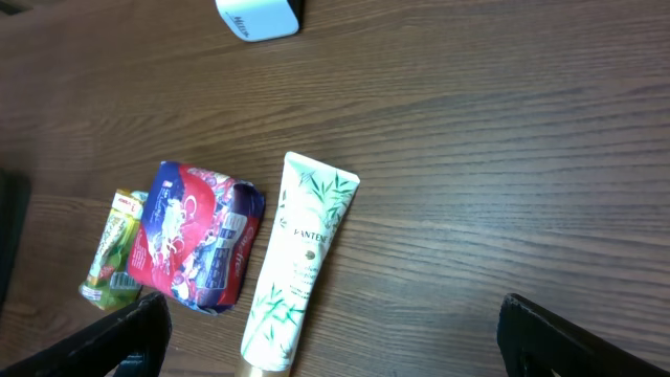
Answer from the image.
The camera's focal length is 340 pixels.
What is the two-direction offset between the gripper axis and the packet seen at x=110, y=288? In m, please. Aligning the claw with the packet seen at x=110, y=288 in the gripper frame takes 0.251 meters left and 0.190 meters down.
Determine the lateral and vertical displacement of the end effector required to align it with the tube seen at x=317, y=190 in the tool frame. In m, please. To center the tube seen at x=317, y=190 on the tool axis, the gripper moves 0.014 meters left and 0.057 meters down.
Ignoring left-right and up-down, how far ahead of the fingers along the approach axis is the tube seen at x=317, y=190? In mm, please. Close to 204 millimeters.
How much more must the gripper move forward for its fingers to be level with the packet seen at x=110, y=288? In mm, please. 224 millimeters in the pointing direction.
